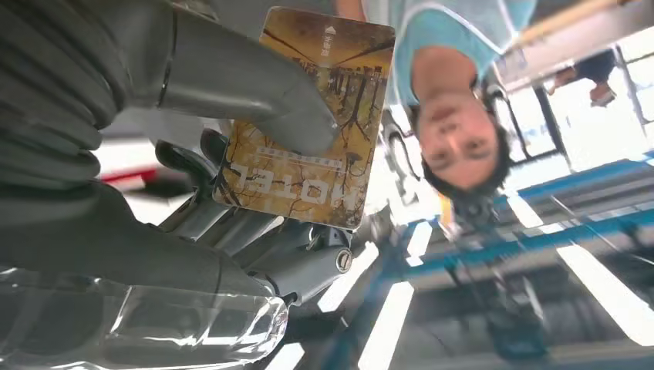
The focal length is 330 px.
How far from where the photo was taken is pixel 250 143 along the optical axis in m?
0.124

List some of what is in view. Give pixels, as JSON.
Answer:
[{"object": "ID card", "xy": [360, 100]}]
